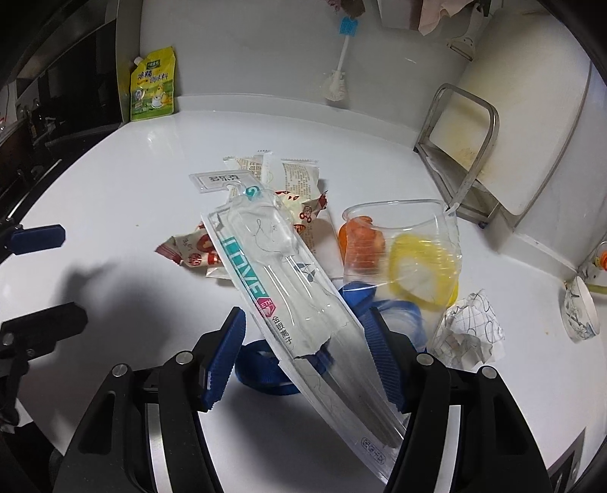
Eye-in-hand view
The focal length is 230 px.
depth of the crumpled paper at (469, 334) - 10.2 cm.
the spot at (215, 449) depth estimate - 9.5 cm.
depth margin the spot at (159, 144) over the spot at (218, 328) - 15.0 cm.
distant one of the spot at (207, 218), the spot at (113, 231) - The spot at (113, 231).
